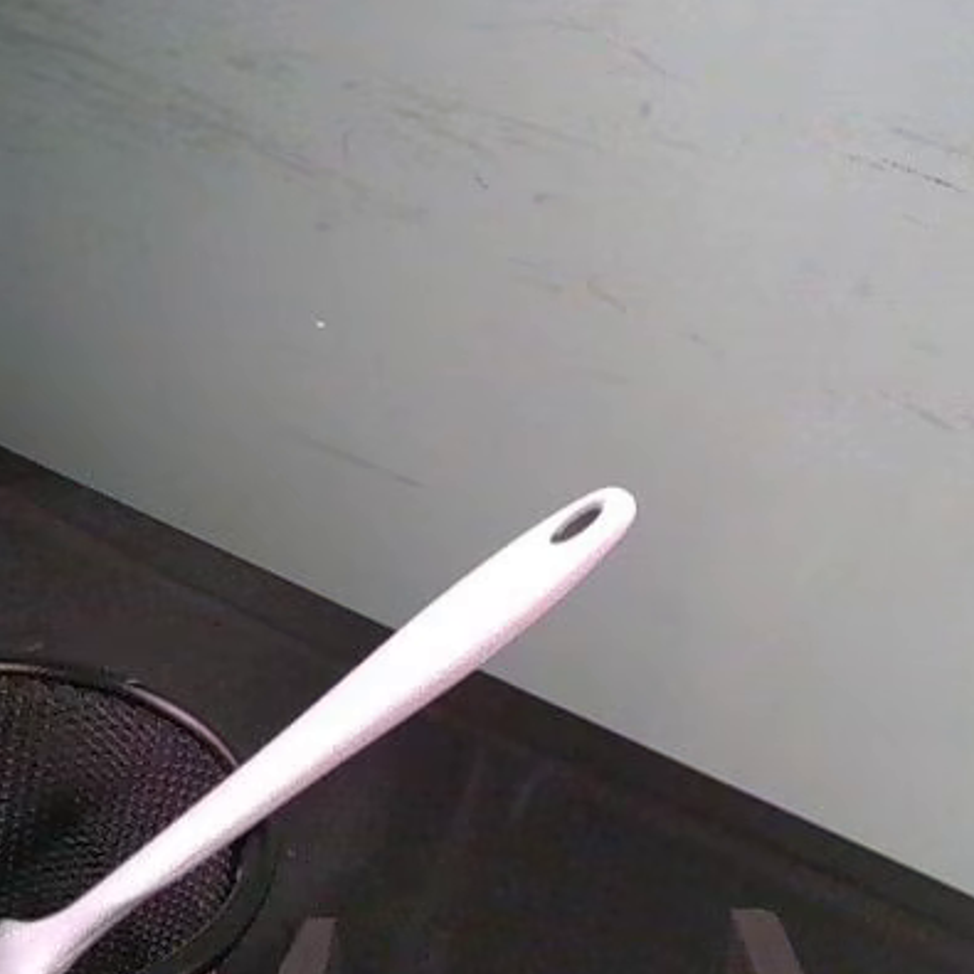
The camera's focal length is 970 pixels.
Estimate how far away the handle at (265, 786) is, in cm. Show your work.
True size ~ 13.3 cm
Edge pixels: (64, 947), (630, 494)
Apparent size = sqrt((630 - 64)**2 + (947 - 494)**2) = 725 px
Depth = focal length * true size / apparent size = 970 * 13.3 / 725 = 17.8 cm
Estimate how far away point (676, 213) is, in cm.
63.6
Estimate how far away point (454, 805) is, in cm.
36.0
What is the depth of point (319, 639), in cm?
41.8
